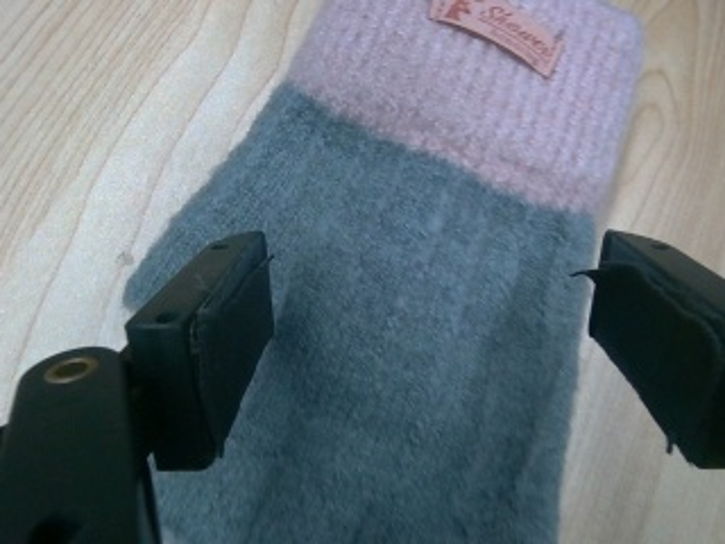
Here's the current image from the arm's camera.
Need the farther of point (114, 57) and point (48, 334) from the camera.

point (114, 57)

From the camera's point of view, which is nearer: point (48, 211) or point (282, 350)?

point (282, 350)

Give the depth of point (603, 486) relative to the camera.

12.2 centimetres

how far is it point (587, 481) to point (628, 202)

8.1 centimetres

